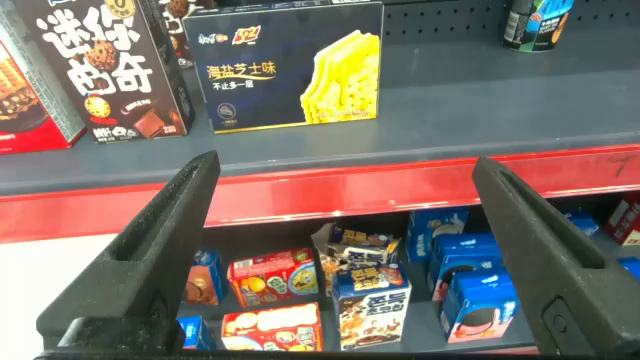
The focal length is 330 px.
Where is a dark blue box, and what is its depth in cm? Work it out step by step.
Location: (295, 65)
Edge pixels: (198, 73), (380, 56)
Span in pixels = sqrt((380 - 198)^2 + (73 - 56)^2) = 183 px
Physical span ≈ 15.0 cm
Distance = focal length * physical span / span in pixels = 330 * 15.0 / 183 = 27.0 cm
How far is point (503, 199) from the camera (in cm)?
10.3
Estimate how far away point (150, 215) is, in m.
0.090
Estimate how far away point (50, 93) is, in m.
0.278
